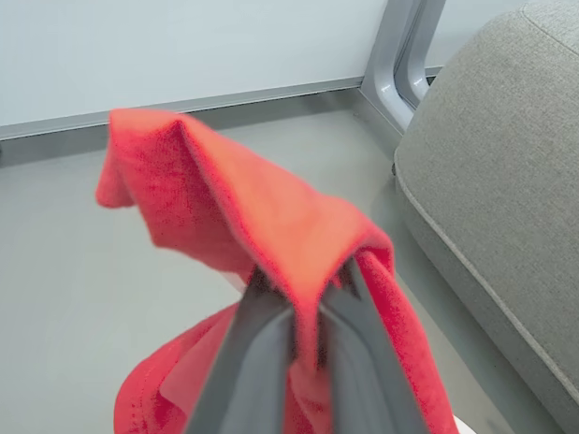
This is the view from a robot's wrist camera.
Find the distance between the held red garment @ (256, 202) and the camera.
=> Roughly 8.5 cm.
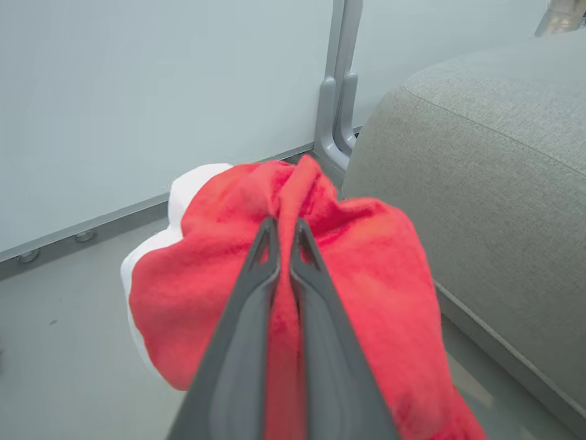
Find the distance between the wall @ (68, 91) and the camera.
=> Roughly 37.1 cm.
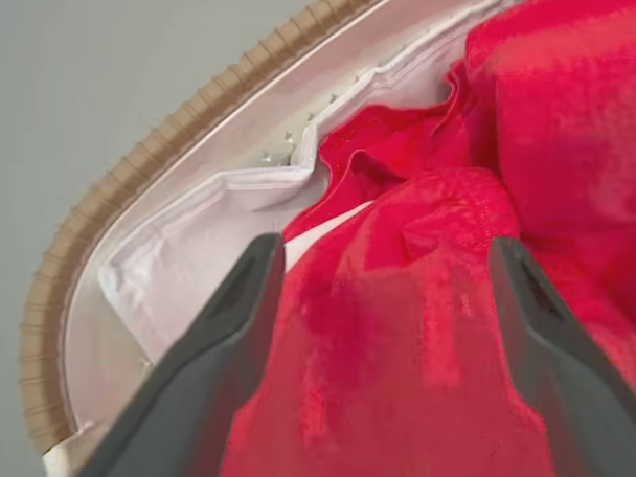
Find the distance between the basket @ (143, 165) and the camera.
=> Roughly 16.9 cm.
